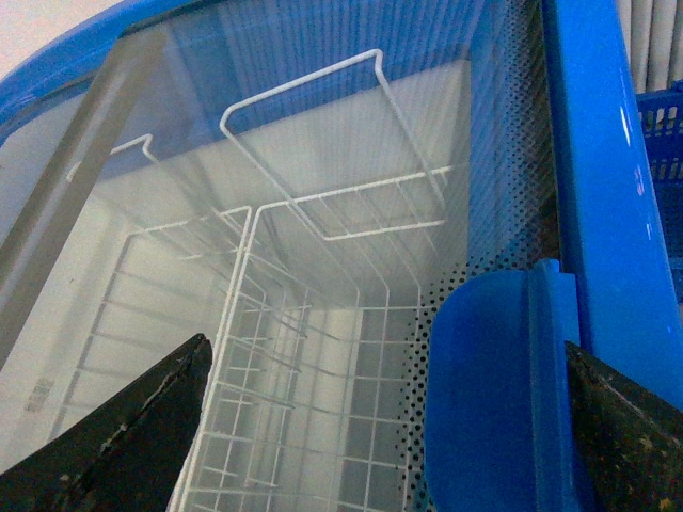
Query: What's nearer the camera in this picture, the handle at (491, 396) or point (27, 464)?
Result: Point (27, 464)
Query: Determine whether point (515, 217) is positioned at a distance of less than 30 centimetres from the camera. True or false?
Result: True
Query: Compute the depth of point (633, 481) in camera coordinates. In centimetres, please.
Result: 7.5 centimetres
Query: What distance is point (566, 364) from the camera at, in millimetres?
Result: 93 millimetres
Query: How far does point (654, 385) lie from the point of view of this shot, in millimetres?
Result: 101 millimetres
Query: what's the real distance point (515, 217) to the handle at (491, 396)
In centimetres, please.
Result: 6.9 centimetres
